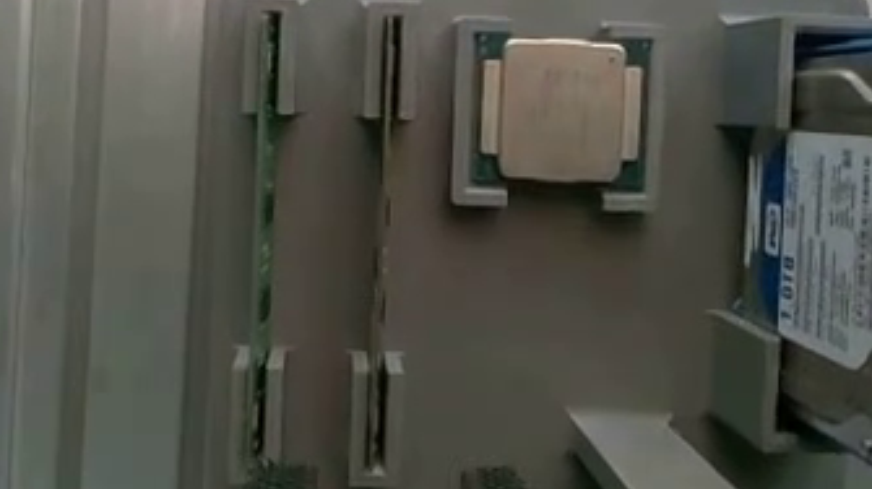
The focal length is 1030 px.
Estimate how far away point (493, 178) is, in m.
0.318
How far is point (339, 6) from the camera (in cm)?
32.8
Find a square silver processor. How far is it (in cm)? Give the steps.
Position in the image: (558, 94)
Edges: (557, 40), (557, 180)
Span in the image = 180 - 40 = 140 px
Physical span ~ 4.3 cm
Distance from the camera = focal length * physical span / span in the image = 1030 * 4.3 / 140 = 31.6 cm
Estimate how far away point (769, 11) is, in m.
0.330
